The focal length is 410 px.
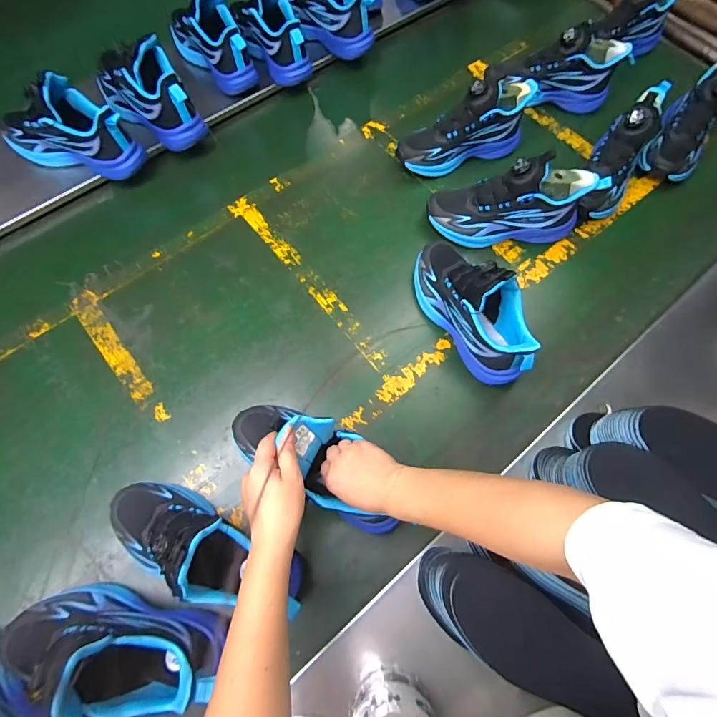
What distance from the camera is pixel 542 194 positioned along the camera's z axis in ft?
2.012

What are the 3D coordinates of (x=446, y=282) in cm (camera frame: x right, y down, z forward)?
(12.7, -11.0, 59.0)

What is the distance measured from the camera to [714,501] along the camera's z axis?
38.5 centimetres

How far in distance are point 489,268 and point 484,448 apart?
0.789 ft

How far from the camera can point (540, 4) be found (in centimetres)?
106.5

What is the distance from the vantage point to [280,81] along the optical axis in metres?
0.765

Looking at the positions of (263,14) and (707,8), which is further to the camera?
(707,8)

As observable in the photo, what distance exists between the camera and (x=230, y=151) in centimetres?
80.5

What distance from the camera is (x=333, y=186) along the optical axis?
72.4cm

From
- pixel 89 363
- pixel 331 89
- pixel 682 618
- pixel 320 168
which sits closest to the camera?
pixel 682 618

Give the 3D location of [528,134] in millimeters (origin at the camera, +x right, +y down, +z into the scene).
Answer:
(333, -439, 801)

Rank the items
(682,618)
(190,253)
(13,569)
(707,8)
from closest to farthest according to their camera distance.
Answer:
(682,618)
(13,569)
(190,253)
(707,8)

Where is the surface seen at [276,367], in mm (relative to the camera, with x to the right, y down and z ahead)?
(-121, 13, 602)

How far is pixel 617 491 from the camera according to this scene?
384mm

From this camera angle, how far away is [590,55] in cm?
74.9

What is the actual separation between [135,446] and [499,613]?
0.476m

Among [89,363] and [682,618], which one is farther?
[89,363]

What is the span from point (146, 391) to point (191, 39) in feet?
2.169

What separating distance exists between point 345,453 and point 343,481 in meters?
0.029

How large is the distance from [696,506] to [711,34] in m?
1.159

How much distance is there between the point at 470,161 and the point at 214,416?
24.89 inches

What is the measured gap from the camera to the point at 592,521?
0.852 feet

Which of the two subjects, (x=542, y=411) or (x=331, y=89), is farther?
(x=331, y=89)
